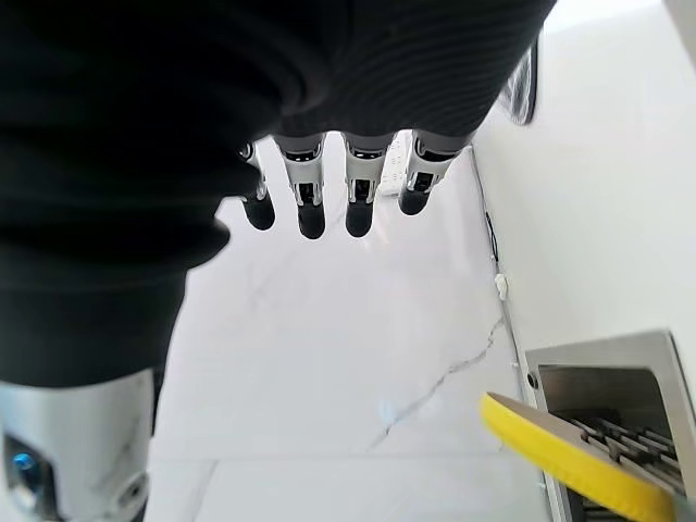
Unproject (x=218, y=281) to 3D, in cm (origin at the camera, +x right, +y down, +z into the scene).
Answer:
(-31.1, 0.4, 91.1)

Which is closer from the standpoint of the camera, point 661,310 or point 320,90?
point 320,90

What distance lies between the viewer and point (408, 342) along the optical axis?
0.72 metres

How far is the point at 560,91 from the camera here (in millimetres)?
281

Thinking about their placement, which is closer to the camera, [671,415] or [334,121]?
[334,121]

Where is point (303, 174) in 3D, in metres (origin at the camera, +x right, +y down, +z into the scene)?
(-0.013, -0.045, 0.146)

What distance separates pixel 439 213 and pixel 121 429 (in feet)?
2.54

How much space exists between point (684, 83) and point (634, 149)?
0.132 feet

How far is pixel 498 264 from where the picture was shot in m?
0.70

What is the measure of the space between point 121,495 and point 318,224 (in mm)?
146

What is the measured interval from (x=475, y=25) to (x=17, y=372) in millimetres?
93

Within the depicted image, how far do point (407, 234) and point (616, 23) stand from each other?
58.7 cm

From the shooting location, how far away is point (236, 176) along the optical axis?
6.2cm

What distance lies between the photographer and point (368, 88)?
7.5 cm

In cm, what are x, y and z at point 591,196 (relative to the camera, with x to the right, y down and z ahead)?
(19.5, -6.4, 26.2)

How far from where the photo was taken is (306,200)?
0.557 feet

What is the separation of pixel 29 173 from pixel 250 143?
3.5 cm

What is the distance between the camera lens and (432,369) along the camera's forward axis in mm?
695

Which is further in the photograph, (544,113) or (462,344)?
(462,344)

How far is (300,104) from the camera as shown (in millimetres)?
70

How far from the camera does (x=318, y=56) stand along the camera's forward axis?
6.0 cm

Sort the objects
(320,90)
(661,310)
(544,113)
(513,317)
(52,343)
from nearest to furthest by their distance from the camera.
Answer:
1. (52,343)
2. (320,90)
3. (661,310)
4. (544,113)
5. (513,317)

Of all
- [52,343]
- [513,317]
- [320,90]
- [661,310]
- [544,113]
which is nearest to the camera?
[52,343]
